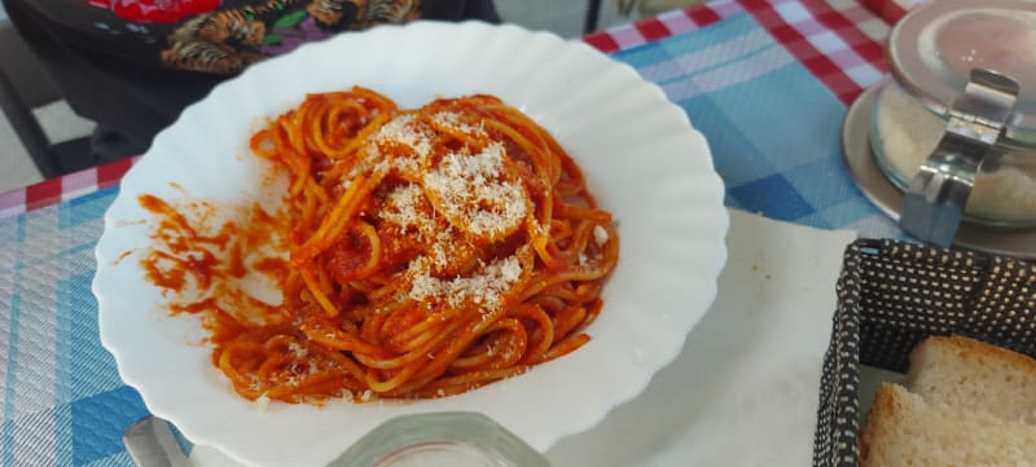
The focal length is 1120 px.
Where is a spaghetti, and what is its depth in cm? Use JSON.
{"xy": [400, 254], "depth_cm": 42.3}
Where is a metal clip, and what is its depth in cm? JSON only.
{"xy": [957, 158], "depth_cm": 41.4}
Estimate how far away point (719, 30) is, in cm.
56.6
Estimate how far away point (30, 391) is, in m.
0.42
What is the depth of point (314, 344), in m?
0.41
